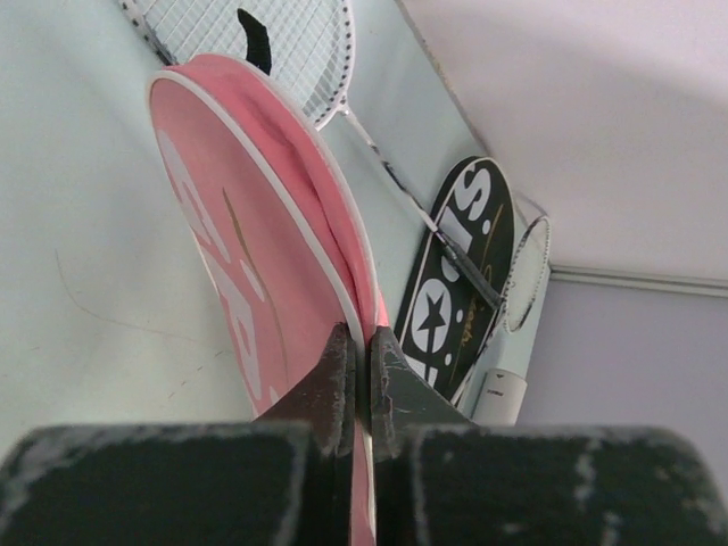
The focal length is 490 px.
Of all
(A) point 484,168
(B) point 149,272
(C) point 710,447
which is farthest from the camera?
(C) point 710,447

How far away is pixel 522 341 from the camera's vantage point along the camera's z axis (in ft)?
3.06

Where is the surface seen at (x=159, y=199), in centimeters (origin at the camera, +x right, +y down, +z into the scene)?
(-13.6, -4.9, 32.8)

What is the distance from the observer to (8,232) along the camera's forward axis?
263 mm

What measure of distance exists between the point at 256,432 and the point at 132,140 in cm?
32.3

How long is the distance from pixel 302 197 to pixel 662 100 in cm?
57.5

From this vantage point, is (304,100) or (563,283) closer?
(304,100)

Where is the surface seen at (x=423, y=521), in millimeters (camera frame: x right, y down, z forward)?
(4, 16, 31)

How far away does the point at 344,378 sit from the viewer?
0.322 feet

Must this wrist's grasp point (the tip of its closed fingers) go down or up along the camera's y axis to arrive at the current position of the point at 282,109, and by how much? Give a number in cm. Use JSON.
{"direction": "up", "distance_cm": 6.6}

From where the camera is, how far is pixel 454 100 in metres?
0.65

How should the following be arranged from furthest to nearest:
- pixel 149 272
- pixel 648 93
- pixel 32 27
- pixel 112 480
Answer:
1. pixel 648 93
2. pixel 149 272
3. pixel 32 27
4. pixel 112 480

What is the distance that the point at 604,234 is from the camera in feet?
2.90

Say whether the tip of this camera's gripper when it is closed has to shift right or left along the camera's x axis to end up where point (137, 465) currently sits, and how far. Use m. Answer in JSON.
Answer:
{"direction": "left", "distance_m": 0.016}

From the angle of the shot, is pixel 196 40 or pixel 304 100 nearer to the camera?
pixel 196 40

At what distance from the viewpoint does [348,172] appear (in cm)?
48.0

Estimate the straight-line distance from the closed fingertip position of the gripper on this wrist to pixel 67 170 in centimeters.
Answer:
23.0

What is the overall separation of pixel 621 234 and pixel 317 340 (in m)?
0.86

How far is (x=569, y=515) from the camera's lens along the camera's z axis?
0.098 feet

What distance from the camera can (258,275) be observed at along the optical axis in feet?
0.58

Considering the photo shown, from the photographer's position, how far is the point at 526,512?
0.03 m

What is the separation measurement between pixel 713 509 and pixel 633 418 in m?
1.04

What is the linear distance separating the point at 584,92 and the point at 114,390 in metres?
0.58

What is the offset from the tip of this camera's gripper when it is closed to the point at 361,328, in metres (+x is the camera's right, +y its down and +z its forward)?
(-0.001, -0.003, -0.019)

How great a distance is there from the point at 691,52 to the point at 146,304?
55.2cm

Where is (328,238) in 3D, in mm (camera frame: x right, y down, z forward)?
(-10, -9, 134)

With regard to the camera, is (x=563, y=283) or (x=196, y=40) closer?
(x=196, y=40)
